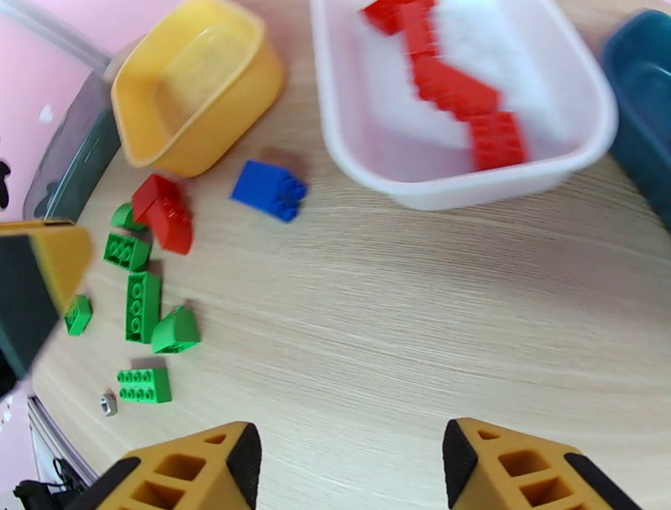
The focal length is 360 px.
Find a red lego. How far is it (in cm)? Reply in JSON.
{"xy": [497, 137], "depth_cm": 17.2}
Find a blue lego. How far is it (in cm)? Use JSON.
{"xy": [267, 188], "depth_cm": 23.1}
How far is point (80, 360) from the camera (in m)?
0.344
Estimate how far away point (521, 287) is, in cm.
19.4
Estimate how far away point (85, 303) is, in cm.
34.0
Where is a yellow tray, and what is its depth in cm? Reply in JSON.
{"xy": [204, 75], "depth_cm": 33.1}
